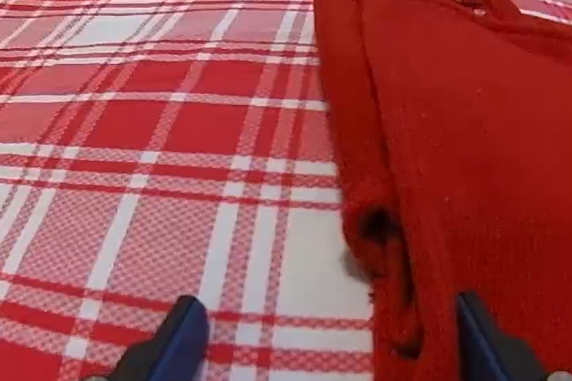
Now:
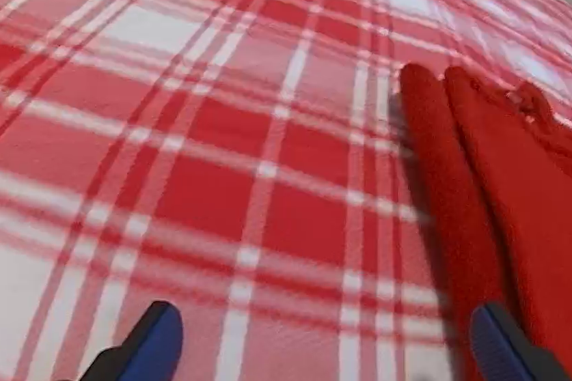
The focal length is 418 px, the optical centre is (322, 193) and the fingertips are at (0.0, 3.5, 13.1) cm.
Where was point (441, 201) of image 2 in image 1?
[331, 89]
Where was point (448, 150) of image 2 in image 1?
[344, 44]
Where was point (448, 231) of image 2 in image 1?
[337, 112]
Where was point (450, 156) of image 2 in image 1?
[345, 48]
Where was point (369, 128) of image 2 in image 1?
[288, 51]
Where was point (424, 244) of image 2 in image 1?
[326, 128]
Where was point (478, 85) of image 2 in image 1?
out of view
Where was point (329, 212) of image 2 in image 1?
[230, 116]
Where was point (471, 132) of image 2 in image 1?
[368, 22]
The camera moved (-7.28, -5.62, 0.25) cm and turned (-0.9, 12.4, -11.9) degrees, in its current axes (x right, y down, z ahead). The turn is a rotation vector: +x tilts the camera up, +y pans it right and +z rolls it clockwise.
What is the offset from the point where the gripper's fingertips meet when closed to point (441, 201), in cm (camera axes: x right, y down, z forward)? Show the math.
In image 1: (331, 89)
Lens distortion: small
Corrected for the turn = (331, 89) rotated by (0.9, -12.4, 11.9) degrees = (263, 75)
Parallax in x = 263 - 441 = -178 px
Pixels from centre = 263 - 322 = -59 px
Depth = (focal length * move right - pixels from centre * move ahead) / parallax = (418 * (-7.28) - (-59) * 0.25) / (-178) = (-3043.04 - (-14.75)) / (-178) = -3028.29 / (-178) = 17.0 cm
Right of the camera ≈ 5.0 cm
Down from the camera ≈ 0.3 cm
Offset = (right, down, depth) - fingertips = (5.0, 0.3, 17.0) - (0.0, 3.5, 13.1) = (5.0, -3.2, 3.9) cm
Between the fingers? no
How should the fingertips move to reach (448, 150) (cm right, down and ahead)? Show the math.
In image 1: (344, 44)
Lens distortion: small
Corrected for the turn = (344, 44) rotated by (0.9, -12.4, 11.9) degrees = (285, 34)
Parallax in x = 285 - 448 = -163 px
Pixels from centre = 285 - 322 = -37 px
Depth = (focal length * move right - pixels from centre * move ahead) / parallax = (418 * (-7.28) - (-37) * 0.25) / (-163) = (-3043.04 - (-9.25)) / (-163) = -3033.79 / (-163) = 18.6 cm
Right of the camera ≈ 5.8 cm
Down from the camera ≈ -2.0 cm
Offset = (right, down, depth) - fingertips = (5.8, -2.0, 18.6) - (0.0, 3.5, 13.1) = (5.8, -5.5, 5.5) cm
Between the fingers? no
